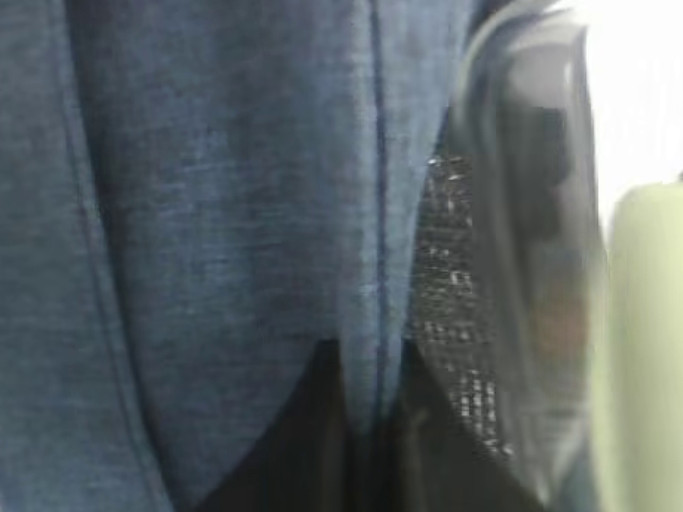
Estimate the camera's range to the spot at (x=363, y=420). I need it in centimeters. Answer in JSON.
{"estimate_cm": 9.7}
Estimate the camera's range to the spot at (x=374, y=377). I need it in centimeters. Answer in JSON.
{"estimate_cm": 10.3}
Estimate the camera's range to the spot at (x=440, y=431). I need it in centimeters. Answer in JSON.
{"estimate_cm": 9.0}
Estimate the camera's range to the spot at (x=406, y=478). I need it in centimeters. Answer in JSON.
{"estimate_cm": 8.0}
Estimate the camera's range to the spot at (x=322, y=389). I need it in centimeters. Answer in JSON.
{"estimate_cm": 10.0}
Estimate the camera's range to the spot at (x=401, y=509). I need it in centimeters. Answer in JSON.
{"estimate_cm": 7.7}
